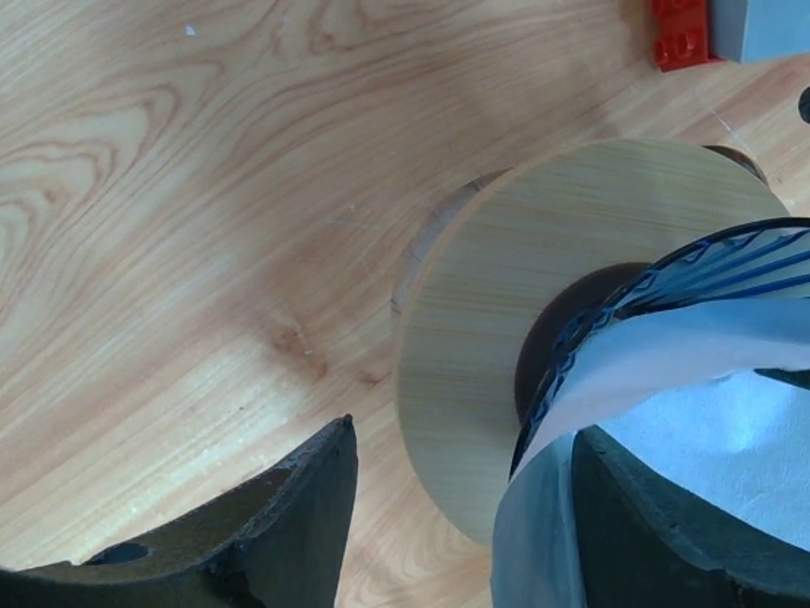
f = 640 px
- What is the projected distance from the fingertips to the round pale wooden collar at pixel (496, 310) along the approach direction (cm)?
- 2.4 cm or so.
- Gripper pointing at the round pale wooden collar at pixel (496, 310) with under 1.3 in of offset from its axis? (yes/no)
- Yes.
